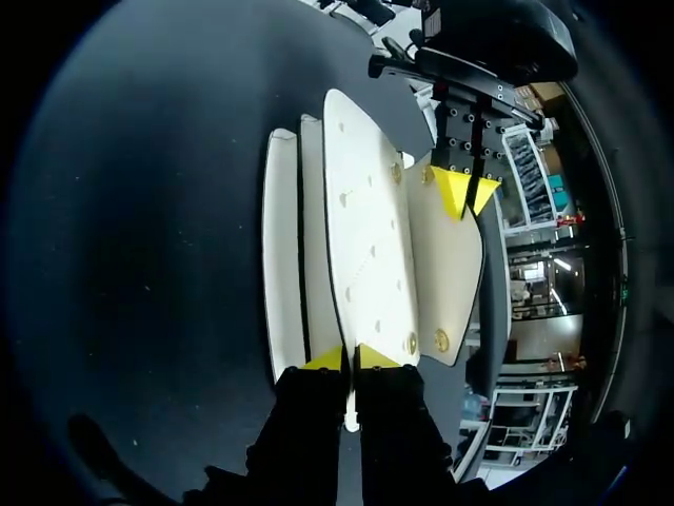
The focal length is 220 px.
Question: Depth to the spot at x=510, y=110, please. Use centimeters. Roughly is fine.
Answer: Estimated at 10 centimeters.

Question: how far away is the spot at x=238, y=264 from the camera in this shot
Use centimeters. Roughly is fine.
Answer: About 13 centimeters.

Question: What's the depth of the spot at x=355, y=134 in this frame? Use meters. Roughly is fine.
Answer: 0.13 meters from the camera.

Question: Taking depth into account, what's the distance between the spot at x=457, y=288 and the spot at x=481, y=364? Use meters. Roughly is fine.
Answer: Looks like 0.99 meters.

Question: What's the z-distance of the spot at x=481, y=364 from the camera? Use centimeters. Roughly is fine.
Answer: Maybe 84 centimeters.

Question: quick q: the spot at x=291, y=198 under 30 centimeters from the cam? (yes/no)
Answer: Yes

